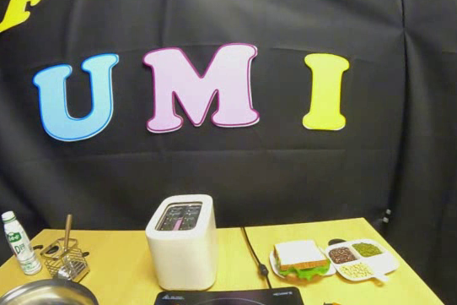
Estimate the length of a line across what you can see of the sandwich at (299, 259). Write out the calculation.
Physical size: about 11.1 cm
Edge pixels: (278, 263), (326, 256)
Size in pixels = sqrt((326 - 278)^2 + (263 - 256)^2) = 49 px
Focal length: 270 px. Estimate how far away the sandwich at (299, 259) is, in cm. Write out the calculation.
Distance = focal length * physical size / size in pixels = 270 * 11.1 / 49 = 61.2 cm
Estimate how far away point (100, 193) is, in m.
0.906
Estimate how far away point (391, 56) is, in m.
0.909
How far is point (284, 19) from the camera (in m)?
0.813
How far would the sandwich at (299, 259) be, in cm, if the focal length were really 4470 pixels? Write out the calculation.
Distance = focal length * physical size / size in pixels = 4470 * 11.1 / 49 = 1012.6 cm
